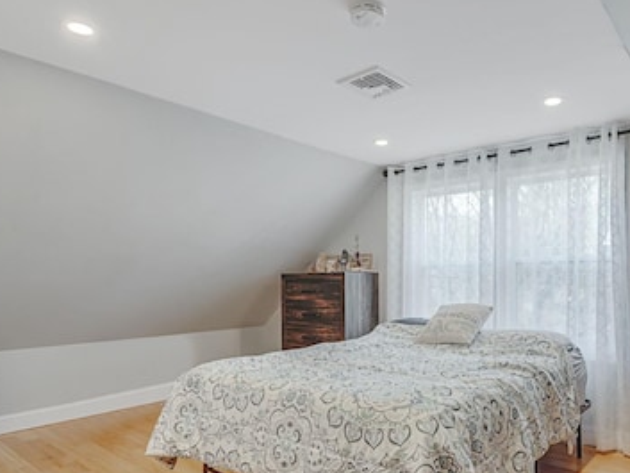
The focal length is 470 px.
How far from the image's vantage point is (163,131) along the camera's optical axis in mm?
3391

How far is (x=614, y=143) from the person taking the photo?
123 inches

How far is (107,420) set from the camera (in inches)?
175

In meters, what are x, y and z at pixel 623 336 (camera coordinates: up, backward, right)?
(-0.71, -2.97, 2.20)

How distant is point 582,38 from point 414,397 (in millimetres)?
1811

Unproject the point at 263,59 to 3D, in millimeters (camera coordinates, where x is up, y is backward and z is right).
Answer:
(880, -2581, -227)

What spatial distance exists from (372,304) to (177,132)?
2294 millimetres

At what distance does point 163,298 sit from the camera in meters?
4.77

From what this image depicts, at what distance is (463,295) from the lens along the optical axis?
3902 mm

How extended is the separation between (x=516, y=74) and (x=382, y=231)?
7.85ft

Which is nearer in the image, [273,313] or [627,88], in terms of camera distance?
[627,88]

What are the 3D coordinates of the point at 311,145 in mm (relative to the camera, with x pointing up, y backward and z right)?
(731, -4049, 14)

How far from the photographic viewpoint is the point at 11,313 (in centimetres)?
407

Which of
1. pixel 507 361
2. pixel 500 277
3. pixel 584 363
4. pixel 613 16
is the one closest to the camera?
pixel 613 16

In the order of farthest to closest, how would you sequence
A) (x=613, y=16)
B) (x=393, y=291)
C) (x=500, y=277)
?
(x=393, y=291)
(x=500, y=277)
(x=613, y=16)

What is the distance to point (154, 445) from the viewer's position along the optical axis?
2.68 metres

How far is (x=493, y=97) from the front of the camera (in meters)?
2.85

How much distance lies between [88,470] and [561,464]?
316cm

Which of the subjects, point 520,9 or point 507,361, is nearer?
point 520,9

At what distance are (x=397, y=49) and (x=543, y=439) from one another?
6.95 ft

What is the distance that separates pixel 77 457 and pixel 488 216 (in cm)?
354

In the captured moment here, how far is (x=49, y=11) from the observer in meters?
2.31

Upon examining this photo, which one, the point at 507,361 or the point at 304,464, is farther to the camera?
the point at 507,361
